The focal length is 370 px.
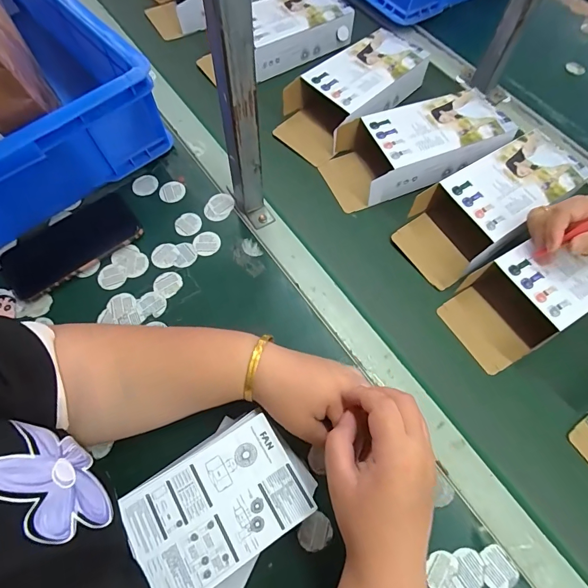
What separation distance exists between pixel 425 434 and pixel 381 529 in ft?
0.24

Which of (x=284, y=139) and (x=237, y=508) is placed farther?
(x=284, y=139)

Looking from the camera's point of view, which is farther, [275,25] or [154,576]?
[275,25]

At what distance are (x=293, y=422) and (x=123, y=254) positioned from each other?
0.964ft

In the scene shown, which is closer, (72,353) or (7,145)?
(72,353)

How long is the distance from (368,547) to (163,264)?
1.174 feet

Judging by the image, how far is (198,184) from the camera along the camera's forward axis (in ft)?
1.64

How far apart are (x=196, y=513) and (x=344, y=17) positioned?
2.301ft

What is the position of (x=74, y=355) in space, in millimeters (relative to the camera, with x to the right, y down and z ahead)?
(-190, 53, 321)

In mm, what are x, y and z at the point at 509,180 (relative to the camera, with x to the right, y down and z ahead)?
(263, -138, 454)

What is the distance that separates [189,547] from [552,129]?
707 mm

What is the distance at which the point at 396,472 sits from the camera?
0.26 metres

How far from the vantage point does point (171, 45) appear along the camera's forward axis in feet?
2.11

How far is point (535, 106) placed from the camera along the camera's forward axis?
580 millimetres

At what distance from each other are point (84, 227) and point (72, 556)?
0.37m

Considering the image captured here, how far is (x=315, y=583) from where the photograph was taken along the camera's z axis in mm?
328

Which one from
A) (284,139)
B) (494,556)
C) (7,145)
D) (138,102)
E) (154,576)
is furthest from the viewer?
(284,139)

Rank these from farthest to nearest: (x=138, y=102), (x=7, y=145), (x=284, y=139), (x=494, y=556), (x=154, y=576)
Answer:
1. (x=284, y=139)
2. (x=138, y=102)
3. (x=7, y=145)
4. (x=494, y=556)
5. (x=154, y=576)

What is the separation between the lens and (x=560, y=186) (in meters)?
0.45

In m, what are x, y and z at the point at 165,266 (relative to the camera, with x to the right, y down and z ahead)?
(-0.156, -0.033, 0.454)

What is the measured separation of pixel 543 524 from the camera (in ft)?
1.15

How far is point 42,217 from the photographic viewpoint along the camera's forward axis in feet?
1.49

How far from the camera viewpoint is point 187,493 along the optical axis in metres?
0.32
